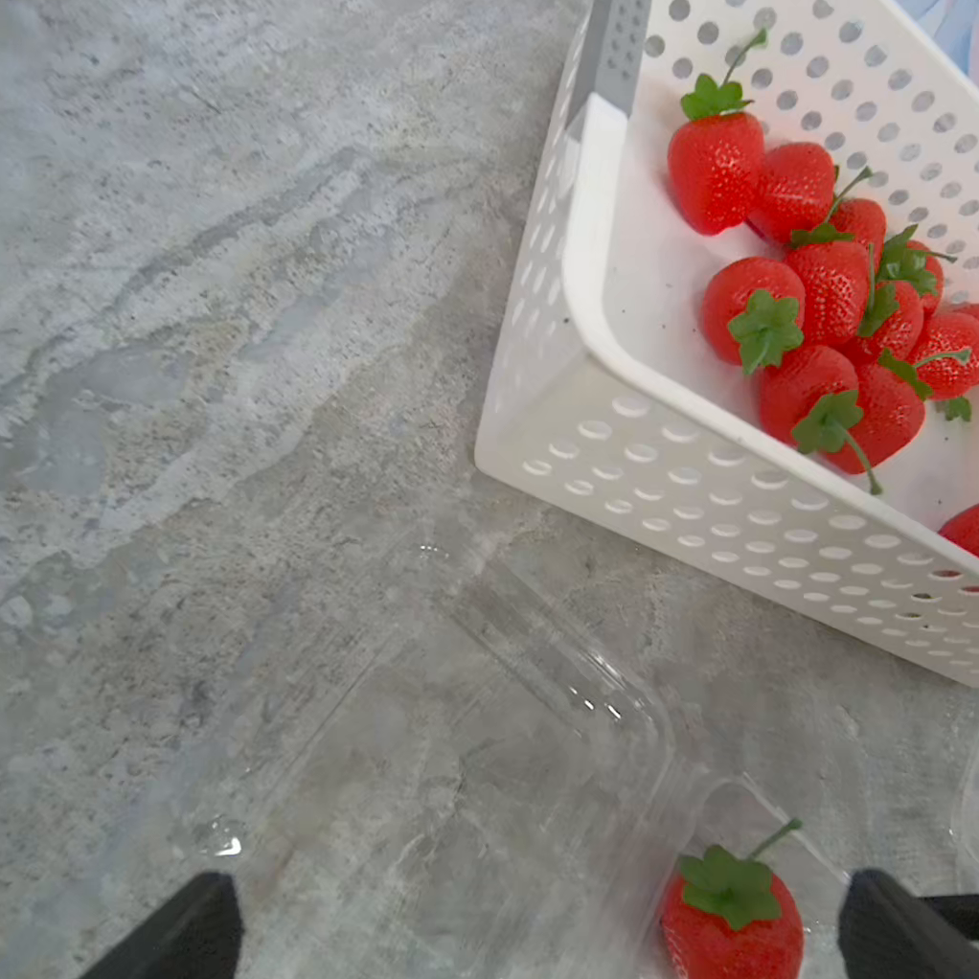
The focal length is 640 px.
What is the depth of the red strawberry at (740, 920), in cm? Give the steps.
Actual size ≈ 4.0 cm
Edge pixels: (661, 923), (800, 919)
Size in pixels = √((800 - 661)² + (923 - 919)²) = 139 px
Depth = focal length · actual size / size in pixels = 640 · 4.0 / 139 = 18.4 cm
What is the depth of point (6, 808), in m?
0.132
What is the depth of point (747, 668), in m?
0.237
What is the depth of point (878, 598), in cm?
21.6
